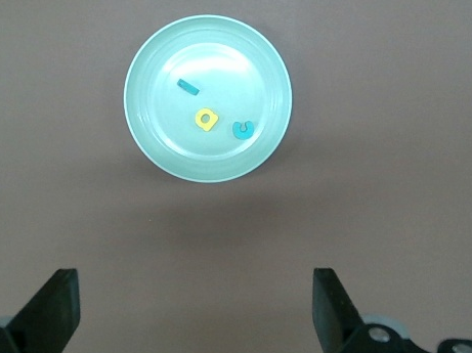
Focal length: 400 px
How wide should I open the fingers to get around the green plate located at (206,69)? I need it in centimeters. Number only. 19.7
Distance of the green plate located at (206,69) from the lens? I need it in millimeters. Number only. 482
